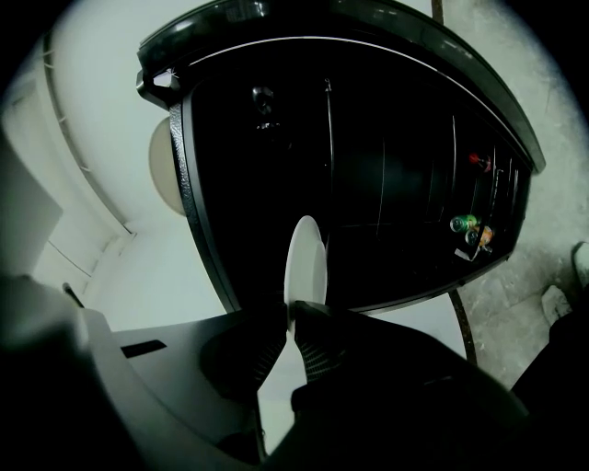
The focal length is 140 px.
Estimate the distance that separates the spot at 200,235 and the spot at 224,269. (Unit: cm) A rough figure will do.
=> 5 centimeters
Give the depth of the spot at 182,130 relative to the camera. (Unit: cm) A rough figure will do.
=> 10 centimeters
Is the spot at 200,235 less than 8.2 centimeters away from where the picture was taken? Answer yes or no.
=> no
